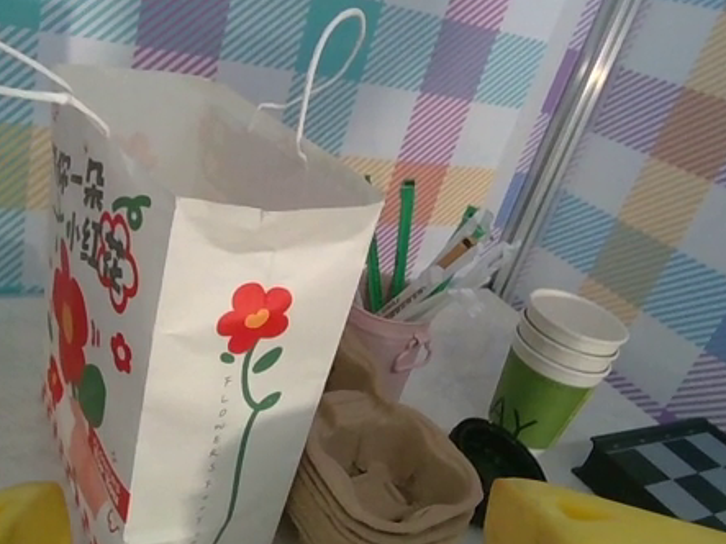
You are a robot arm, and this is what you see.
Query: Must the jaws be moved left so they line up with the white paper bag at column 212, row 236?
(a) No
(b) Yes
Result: b
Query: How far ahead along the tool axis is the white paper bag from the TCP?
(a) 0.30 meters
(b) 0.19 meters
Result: b
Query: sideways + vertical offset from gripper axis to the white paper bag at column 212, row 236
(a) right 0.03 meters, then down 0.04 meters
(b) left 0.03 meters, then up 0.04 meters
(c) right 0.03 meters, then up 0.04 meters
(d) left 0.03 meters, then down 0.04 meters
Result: d
